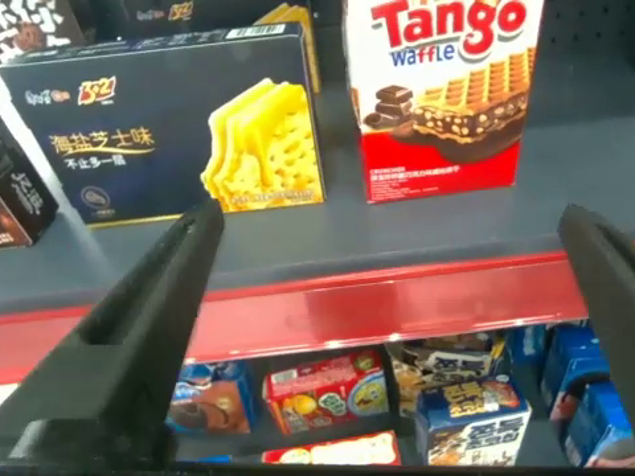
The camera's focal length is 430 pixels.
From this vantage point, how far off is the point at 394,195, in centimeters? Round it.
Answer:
28 cm
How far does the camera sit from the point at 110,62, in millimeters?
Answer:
237 mm
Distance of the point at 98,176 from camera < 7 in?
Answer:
No
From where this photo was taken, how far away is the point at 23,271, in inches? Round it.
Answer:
11 in
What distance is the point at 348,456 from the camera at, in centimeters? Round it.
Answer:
49 cm
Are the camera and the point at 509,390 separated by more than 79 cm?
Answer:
No
